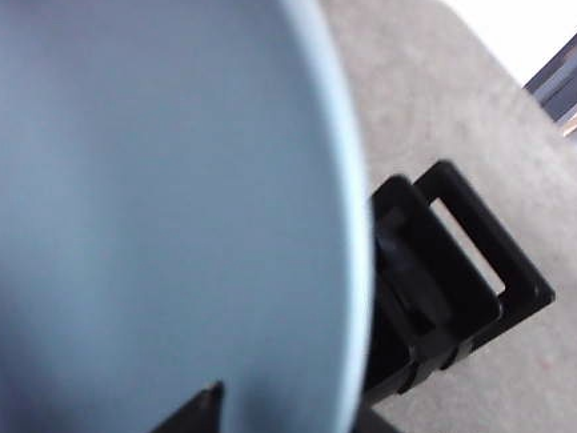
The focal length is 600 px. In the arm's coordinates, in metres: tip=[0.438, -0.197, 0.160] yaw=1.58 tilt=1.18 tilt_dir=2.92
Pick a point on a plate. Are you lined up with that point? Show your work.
Plate: pixel (103, 171)
Spot straight below the gripper: (274, 404)
Error right in the image ≈ -0.048 m
Error up in the image ≈ 0.066 m
Image right, in the arm's axes = (cos(yaw), sin(yaw)) = (cos(1.58), sin(1.58)) = (-0.009, 1.000)
Image up, in the arm's axes = (-sin(yaw), cos(yaw)) = (-1.000, -0.009)
Move = error right * image right + error up * image up = -0.048 * (-0.009, 1.000) + 0.066 * (-1.000, -0.009) = (-0.066, -0.049) m
Goal = tip + move = (0.438, -0.197) + (-0.066, -0.049) = (0.372, -0.246) m
Distance to move = sqrt((-0.066)^2 + (-0.049)^2) = 0.082 m
Lined up (within 0.02 m)? 0.082 >= 0.02, so no
